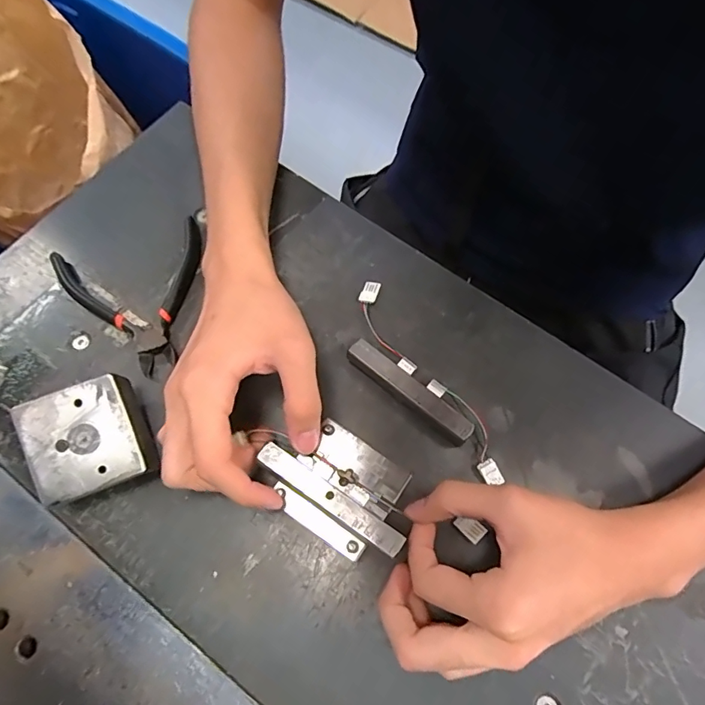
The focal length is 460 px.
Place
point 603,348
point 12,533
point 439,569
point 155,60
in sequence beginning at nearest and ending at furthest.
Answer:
1. point 439,569
2. point 12,533
3. point 603,348
4. point 155,60

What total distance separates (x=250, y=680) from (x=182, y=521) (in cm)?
10.1

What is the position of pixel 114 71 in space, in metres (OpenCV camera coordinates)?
(-0.417, -0.490, 0.900)

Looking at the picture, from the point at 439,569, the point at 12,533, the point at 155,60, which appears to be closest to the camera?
the point at 439,569

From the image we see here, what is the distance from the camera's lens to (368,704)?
0.24 meters

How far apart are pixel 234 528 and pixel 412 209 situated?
1.185 ft

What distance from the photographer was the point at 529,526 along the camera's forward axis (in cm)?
22.2

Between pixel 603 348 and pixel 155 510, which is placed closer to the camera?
pixel 155 510

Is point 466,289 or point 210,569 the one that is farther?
point 466,289

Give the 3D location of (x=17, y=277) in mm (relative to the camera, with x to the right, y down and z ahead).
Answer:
(-247, -53, 366)

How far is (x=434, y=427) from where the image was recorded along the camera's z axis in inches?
12.02

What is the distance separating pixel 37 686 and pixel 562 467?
0.34m

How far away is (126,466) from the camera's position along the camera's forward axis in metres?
0.28

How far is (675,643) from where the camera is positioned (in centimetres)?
24.7

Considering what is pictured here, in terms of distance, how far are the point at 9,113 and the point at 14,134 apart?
1.32 inches

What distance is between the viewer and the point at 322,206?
0.38 meters

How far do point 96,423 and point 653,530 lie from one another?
1.048 ft

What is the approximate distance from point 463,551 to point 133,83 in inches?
40.14

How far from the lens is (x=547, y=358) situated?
1.053ft

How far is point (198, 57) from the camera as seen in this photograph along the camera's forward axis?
0.38 metres

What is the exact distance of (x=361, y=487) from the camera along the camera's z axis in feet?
0.88

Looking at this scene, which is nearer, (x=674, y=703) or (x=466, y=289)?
(x=674, y=703)

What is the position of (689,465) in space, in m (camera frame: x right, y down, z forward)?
(0.222, 0.075, 0.285)
